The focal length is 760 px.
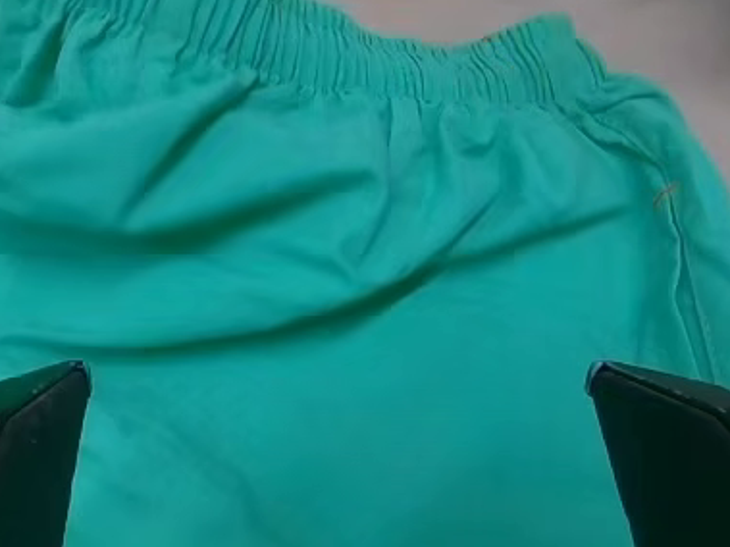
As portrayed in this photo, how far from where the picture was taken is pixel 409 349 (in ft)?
0.617

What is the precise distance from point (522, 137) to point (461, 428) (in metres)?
0.086

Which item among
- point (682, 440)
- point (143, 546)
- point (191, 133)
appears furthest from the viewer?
point (191, 133)

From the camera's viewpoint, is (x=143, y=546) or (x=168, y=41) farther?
(x=168, y=41)

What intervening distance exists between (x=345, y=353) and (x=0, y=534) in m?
0.122

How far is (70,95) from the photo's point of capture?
187mm

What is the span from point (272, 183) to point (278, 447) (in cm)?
6.5

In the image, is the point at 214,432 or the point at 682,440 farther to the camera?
the point at 214,432

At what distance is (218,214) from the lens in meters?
0.183

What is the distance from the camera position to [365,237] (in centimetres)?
19.4

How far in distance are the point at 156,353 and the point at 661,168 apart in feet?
0.469

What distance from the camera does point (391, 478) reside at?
16.7 cm

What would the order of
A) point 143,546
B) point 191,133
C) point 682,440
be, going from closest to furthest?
1. point 682,440
2. point 143,546
3. point 191,133

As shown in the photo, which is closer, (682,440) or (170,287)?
(682,440)

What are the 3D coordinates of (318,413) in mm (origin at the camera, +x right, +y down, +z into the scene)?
(-11, 32, 174)

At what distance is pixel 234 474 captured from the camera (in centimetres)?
16.0

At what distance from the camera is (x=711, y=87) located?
0.946 ft

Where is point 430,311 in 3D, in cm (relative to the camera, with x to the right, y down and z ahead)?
(1.6, 1.0, 19.5)

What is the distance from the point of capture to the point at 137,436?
0.522 feet

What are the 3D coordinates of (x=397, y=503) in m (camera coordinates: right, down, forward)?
(0.007, 0.050, 0.164)

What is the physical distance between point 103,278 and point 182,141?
0.038m

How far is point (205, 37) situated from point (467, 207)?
8.1cm

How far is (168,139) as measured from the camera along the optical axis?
181mm
